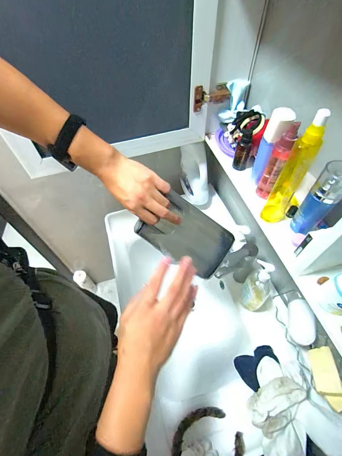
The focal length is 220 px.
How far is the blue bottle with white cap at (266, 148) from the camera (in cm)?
46.3
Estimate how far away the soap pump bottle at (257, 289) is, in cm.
63.0
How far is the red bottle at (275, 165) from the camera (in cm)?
44.3
